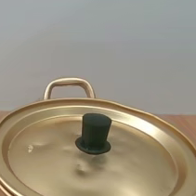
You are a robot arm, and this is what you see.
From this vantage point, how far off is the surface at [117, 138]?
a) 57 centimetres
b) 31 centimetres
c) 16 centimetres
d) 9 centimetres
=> b
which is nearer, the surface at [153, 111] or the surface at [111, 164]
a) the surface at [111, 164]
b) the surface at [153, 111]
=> a
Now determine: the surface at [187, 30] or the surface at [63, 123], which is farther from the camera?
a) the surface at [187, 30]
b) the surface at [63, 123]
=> a
